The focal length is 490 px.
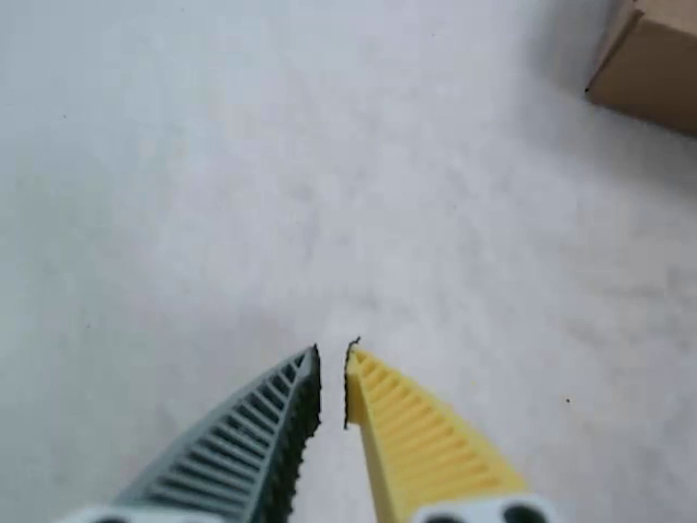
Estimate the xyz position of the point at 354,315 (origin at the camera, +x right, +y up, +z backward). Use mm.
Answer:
(2, -18, -165)

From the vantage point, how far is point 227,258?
170 millimetres

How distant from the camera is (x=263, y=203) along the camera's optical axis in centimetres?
17.7

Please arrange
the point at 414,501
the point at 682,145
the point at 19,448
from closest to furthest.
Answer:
the point at 414,501
the point at 19,448
the point at 682,145

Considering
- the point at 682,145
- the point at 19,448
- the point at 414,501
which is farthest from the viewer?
the point at 682,145

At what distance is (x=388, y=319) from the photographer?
0.540 ft

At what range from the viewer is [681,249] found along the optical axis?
0.584 feet

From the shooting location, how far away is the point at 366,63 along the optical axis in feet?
0.651

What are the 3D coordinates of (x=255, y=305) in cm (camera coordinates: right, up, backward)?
(-3.1, -1.5, -16.4)

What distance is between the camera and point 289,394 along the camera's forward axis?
107 millimetres

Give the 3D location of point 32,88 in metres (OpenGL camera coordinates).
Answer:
(-0.120, 0.066, -0.189)

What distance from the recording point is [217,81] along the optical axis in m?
0.193

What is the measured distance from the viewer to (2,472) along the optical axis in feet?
0.473

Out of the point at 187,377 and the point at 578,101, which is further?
the point at 578,101

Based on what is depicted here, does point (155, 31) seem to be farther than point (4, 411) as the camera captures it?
Yes

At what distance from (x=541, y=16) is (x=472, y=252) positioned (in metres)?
0.112

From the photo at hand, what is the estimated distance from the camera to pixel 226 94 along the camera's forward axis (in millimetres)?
191

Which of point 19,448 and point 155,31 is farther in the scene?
point 155,31

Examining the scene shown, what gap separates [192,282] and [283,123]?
6.9cm

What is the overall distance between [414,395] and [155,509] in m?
0.055

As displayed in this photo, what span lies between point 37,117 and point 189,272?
0.086 meters

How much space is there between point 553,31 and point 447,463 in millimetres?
191

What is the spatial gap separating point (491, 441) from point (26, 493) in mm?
138
